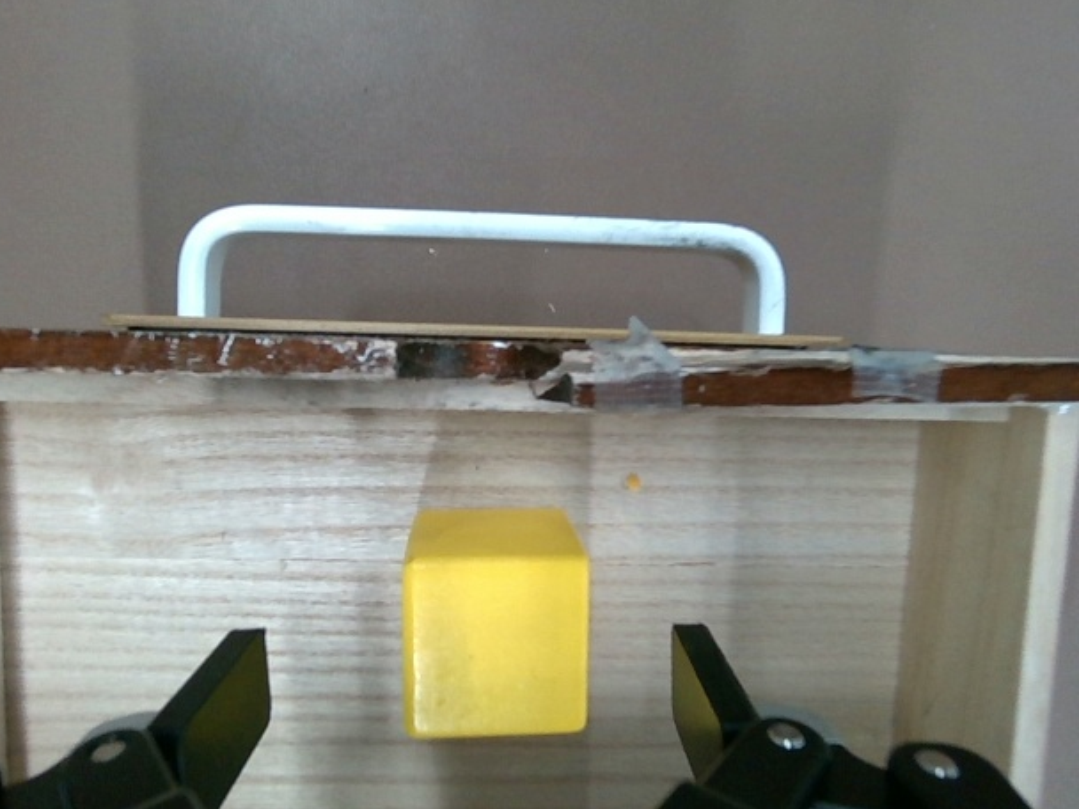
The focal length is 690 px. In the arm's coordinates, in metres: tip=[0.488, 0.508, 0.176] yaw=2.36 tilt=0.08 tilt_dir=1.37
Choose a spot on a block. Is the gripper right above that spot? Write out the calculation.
Block: at (494, 621)
Going straight down, the gripper lands at: (470, 615)
Error right in the picture ≈ 0.006 m
Error up in the picture ≈ -0.002 m
Picture right, in the arm's axes = (cos(yaw), sin(yaw)) = (cos(2.36), sin(2.36)) = (-0.710, 0.704)
Picture up, in the arm's axes = (-sin(yaw), cos(yaw)) = (-0.704, -0.710)
Move = error right × picture right + error up × picture up = 0.006 × (-0.710, 0.704) + (-0.002) × (-0.704, -0.710) = (-0.003, 0.006) m
Goal = tip + move = (0.488, 0.508) + (-0.003, 0.006) = (0.485, 0.514) m
Length of the move = √((-0.003)² + 0.006²) = 0.007 m
Lined up (within 0.02 m)? 0.007 < 0.02, so yes
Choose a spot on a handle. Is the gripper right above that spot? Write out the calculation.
Handle: at (476, 233)
Going straight down, the gripper lands at: (470, 615)
Error right in the picture ≈ 0.004 m
Error up in the picture ≈ 0.095 m
Picture right, in the arm's axes = (cos(yaw), sin(yaw)) = (cos(2.36), sin(2.36)) = (-0.710, 0.704)
Picture up, in the arm's axes = (-sin(yaw), cos(yaw)) = (-0.704, -0.710)
Move = error right × picture right + error up × picture up = 0.004 × (-0.710, 0.704) + 0.095 × (-0.704, -0.710) = (-0.070, -0.065) m
Goal = tip + move = (0.488, 0.508) + (-0.070, -0.065) = (0.418, 0.443) m
Length of the move = √((-0.070)² + (-0.065)²) = 0.096 m
Lined up (within 0.02 m)? 0.096 ≥ 0.02, so no
